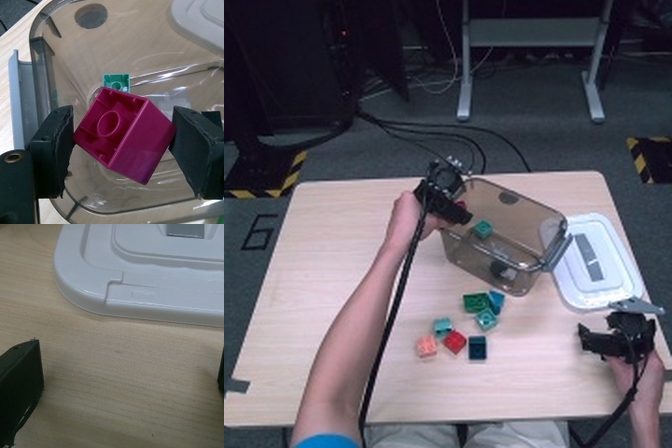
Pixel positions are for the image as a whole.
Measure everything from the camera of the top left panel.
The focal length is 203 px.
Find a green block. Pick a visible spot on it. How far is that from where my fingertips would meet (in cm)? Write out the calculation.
Where the fingertips would meet: pixel (123, 123), depth ≈ 11.2 cm
Green block: pixel (116, 81), depth ≈ 23.6 cm
Forward = object depth − fingertip depth = 23.6 − 11.2 = 12.4 cm
Right of the fingertips ≈ 0.3 cm
Down from the fingertips ≈ -4.2 cm
Total distance = √(forward² + right² + down²) = √(12.4² + 0.3² + (-4.2)²) = 13.1 cm
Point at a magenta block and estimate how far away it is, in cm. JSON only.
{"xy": [122, 135], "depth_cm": 8.7}
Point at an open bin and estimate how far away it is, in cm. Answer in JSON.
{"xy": [48, 60], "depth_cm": 14.8}
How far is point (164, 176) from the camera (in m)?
0.226
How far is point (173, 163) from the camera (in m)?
0.227
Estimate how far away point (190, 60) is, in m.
0.266
